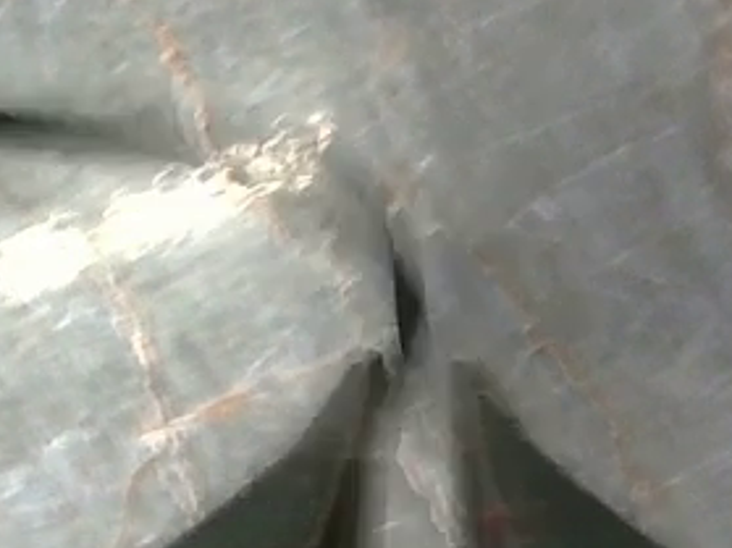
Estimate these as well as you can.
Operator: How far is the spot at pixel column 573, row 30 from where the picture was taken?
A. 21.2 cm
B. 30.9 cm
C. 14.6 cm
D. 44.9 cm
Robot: C
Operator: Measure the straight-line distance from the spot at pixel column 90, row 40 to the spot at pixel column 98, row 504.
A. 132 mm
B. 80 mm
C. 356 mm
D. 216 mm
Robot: B
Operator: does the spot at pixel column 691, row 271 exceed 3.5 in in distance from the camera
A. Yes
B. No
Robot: A
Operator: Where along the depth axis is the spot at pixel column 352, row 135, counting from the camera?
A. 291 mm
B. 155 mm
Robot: B
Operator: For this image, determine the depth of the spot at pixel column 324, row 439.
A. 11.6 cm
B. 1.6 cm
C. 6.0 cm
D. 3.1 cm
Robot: A
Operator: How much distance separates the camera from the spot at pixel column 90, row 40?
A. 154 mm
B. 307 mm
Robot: A
